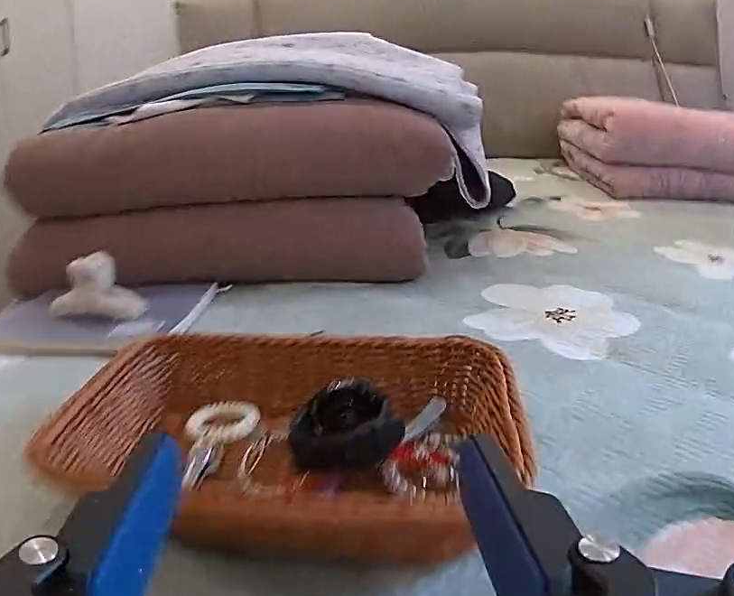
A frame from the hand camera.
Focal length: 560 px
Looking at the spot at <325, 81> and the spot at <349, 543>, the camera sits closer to the spot at <349, 543>.
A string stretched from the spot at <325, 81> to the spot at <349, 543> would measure 24.9 inches.
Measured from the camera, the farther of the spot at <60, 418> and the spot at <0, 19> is the spot at <0, 19>.
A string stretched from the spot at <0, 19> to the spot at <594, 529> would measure 78.7 inches.
